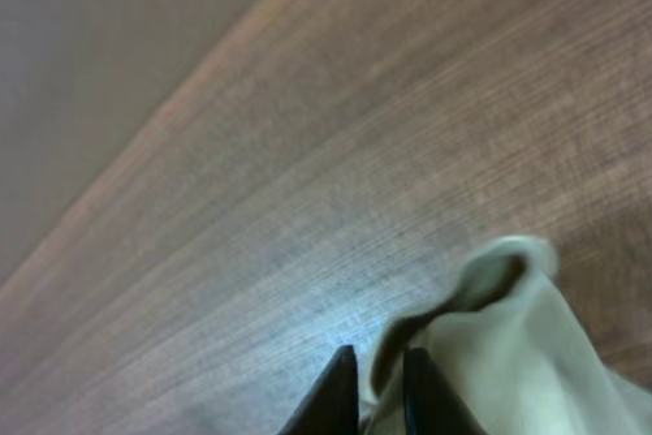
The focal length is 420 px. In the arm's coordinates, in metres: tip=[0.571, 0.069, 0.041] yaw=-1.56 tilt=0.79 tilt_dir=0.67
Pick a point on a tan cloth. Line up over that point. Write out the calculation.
Tan cloth: pixel (502, 336)
Spot straight below the gripper: (464, 343)
Offset right in the picture ≈ 0.012 m
Offset up in the picture ≈ 0.002 m
Picture right, in the arm's axes = (cos(yaw), sin(yaw)) = (cos(-1.56), sin(-1.56)) = (0.011, -1.000)
Picture up, in the arm's axes = (-sin(yaw), cos(yaw)) = (1.000, 0.011)
Move = offset right × picture right + offset up × picture up = 0.012 × (0.011, -1.000) + 0.002 × (1.000, 0.011) = (0.002, -0.012) m
Target = tip + move = (0.571, 0.069) + (0.002, -0.012) = (0.573, 0.057) m
Distance to move = √(0.002² + (-0.012)²) = 0.012 m
Lined up already (within 0.02 m)? 0.012 < 0.02, so yes
